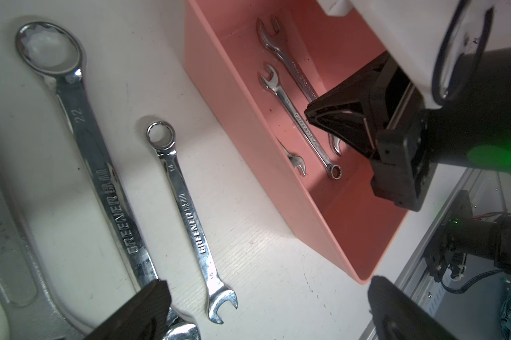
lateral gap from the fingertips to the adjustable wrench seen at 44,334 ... Left 14cm.
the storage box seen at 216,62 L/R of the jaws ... Left.
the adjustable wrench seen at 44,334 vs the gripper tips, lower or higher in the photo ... Lower.
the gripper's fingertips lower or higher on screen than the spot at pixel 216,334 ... Higher.
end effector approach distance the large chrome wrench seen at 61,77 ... 9cm.
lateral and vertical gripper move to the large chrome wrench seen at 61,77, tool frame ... Left 14cm / up 8cm.
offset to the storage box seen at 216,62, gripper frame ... Left 3cm / up 8cm / forward 8cm.
